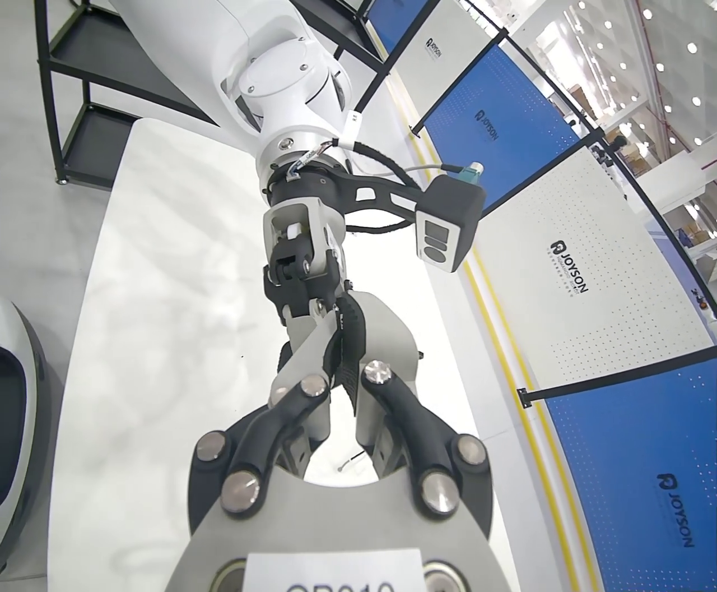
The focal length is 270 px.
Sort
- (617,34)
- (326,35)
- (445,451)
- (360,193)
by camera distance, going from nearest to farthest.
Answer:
(445,451)
(360,193)
(326,35)
(617,34)

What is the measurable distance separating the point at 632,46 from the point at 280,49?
4886 millimetres

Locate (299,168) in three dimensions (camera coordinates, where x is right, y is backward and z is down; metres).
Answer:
(-0.043, -0.193, -0.079)

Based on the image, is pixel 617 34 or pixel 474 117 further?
pixel 617 34

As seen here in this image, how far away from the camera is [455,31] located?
164.9cm

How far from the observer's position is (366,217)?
1.889 ft

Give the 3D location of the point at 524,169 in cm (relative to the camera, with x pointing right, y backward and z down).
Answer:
(88.3, -147.1, -59.8)

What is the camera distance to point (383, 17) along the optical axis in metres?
1.86

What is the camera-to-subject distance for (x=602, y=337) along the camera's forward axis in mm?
1233

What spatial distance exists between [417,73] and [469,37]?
364 millimetres

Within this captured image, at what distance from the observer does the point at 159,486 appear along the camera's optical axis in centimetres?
21.7

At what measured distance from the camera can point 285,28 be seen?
0.696 feet

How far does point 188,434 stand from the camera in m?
0.25

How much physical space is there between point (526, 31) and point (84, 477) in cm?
488.1

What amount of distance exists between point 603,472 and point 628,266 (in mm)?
986

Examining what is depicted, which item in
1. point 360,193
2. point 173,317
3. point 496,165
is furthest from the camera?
point 496,165

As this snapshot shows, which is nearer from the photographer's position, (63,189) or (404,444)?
(404,444)

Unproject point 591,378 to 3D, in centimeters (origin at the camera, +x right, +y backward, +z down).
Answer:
(109.2, -126.0, 46.8)

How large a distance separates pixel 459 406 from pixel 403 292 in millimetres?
226

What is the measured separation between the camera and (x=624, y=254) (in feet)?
3.87

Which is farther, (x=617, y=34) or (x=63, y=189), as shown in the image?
(x=617, y=34)

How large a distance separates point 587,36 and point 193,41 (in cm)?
528.2

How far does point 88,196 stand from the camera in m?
0.64
